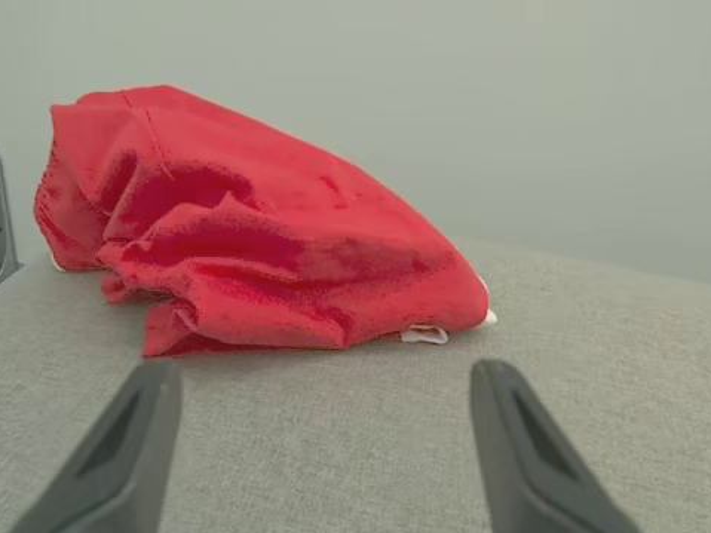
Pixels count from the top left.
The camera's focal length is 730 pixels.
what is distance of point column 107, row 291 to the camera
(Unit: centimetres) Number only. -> 37
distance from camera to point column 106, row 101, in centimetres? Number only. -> 38
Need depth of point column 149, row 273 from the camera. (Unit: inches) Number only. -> 12
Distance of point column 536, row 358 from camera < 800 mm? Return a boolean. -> true
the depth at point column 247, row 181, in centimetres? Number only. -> 31
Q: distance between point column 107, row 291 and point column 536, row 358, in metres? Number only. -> 0.22
